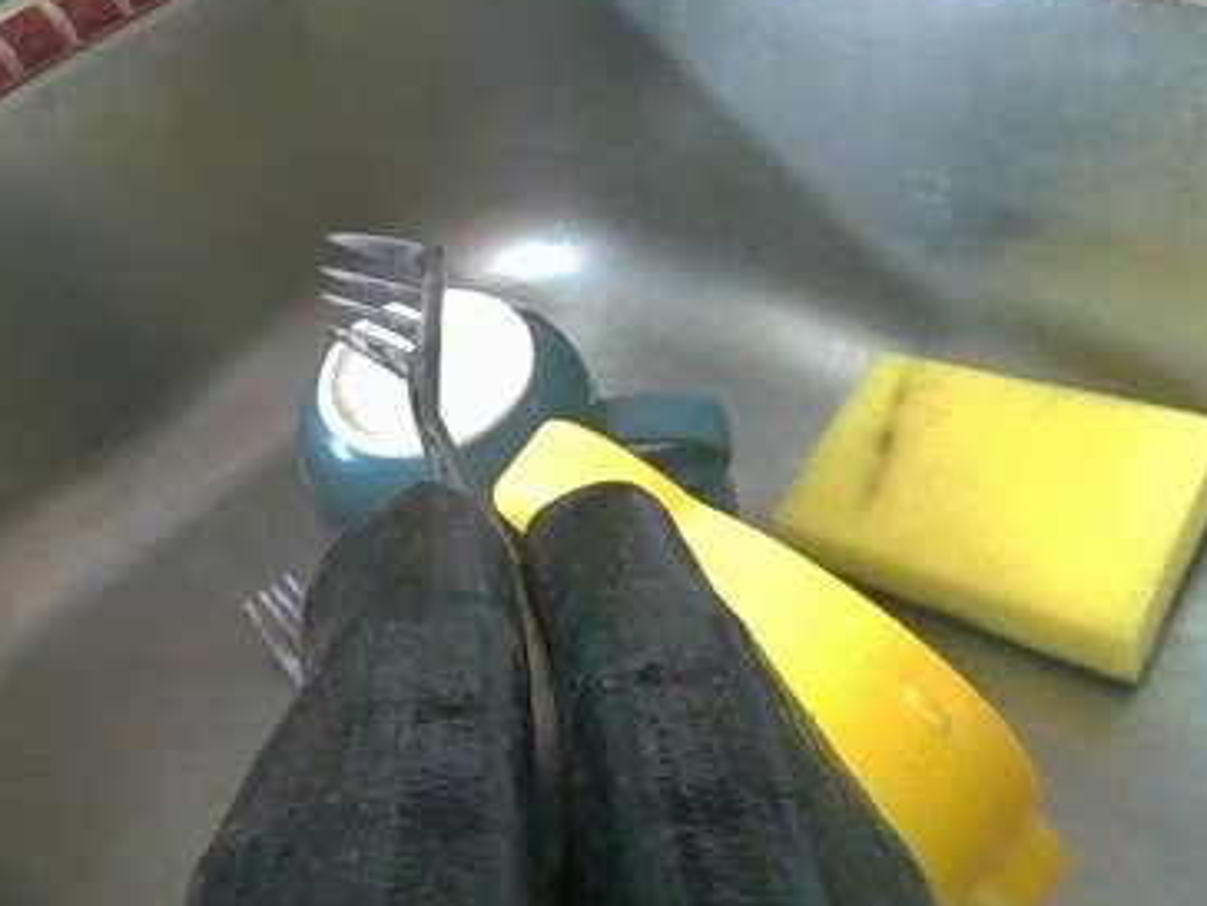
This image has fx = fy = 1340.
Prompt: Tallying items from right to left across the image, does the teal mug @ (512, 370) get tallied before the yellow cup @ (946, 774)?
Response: no

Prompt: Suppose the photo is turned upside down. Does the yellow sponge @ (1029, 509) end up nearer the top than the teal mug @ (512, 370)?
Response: yes

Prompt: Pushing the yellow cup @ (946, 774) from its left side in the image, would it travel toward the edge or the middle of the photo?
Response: the edge

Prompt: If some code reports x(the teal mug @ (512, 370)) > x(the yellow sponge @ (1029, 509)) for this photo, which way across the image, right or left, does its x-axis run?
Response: left

